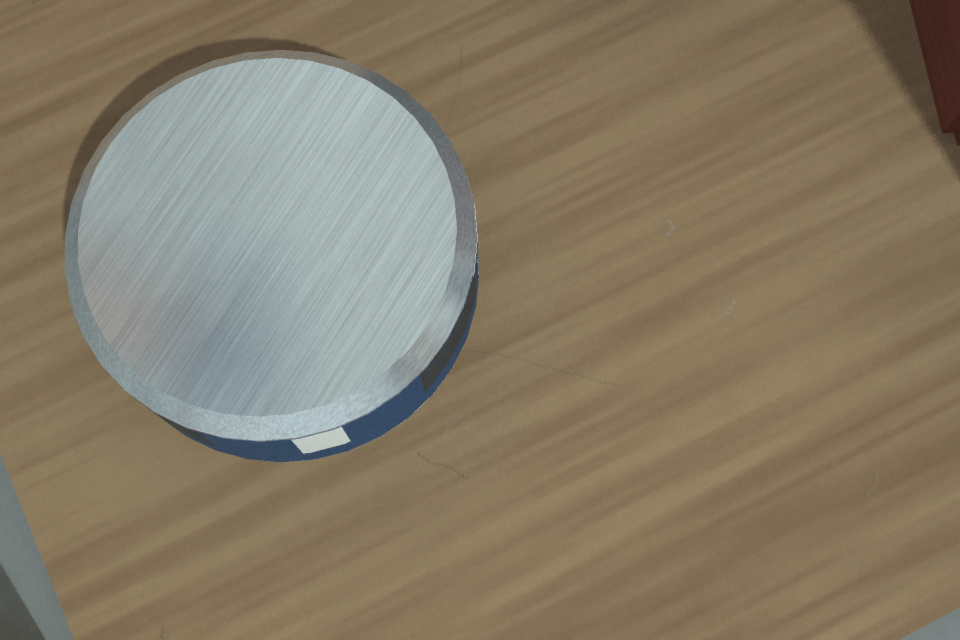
The 3D distance between pixel <172, 103> and the can @ <275, 255> comes to 0.041 meters.
The camera is separated from the can @ <275, 255> by 0.249 meters.
Along the camera's viewing axis, pixel <536, 391> is 0.277 meters out.
Pixel <392, 175> has a depth from the camera of 0.254 meters.
In the real scene, pixel <110, 152> and pixel <431, 177> are separated by 0.067 meters, point to point.
Along the camera's viewing axis, pixel <110, 152> is 0.256 meters out.
Pixel <172, 103> appears at a camera distance of 0.259 meters.
Pixel <337, 185> sits 0.253 meters from the camera.
